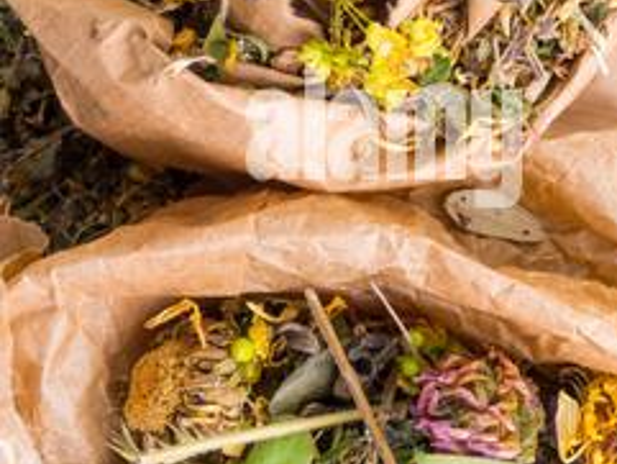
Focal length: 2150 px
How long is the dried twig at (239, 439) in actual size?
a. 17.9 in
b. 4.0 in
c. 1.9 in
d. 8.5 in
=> c
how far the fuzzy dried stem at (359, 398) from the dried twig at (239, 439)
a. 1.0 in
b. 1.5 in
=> a
